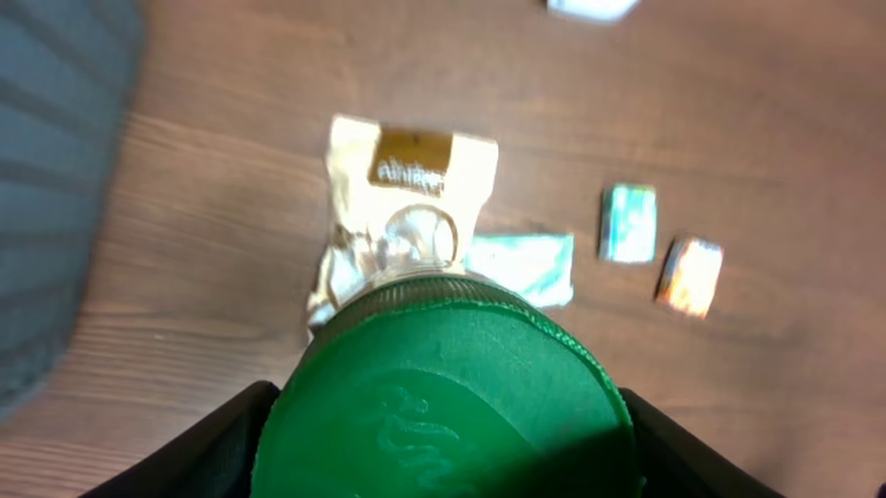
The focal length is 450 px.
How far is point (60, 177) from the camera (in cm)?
28.0
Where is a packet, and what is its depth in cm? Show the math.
Location: (410, 174)
Endpoints: (333, 224), (469, 245)
Size in the image = sqrt((469 - 333)^2 + (245 - 224)^2) = 138 px
Real size ≈ 13.0 cm
Depth = focal length * real size / size in the image = 450 * 13.0 / 138 = 42.4 cm
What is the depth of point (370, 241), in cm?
40.0
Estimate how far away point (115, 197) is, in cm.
37.6
